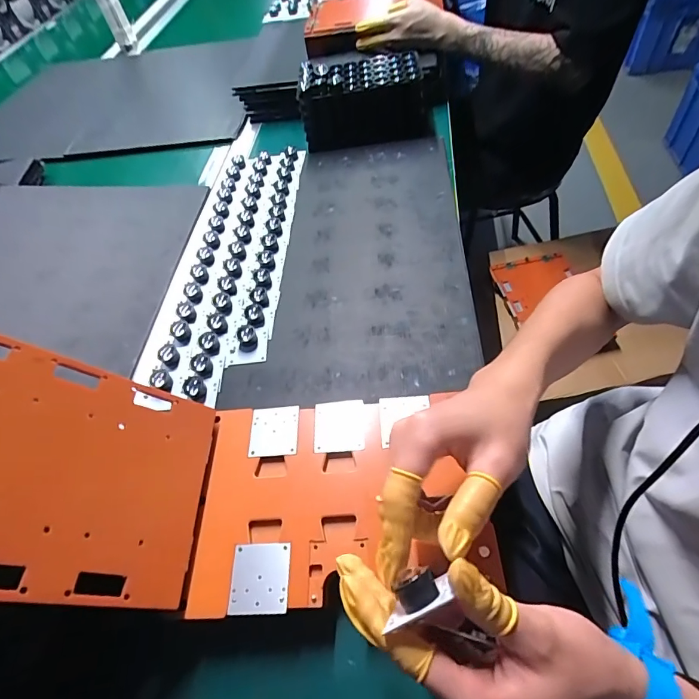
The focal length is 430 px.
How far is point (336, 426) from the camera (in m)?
0.383
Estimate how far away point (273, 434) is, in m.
0.393
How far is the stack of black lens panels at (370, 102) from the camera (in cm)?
71.1
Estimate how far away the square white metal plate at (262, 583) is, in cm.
32.2
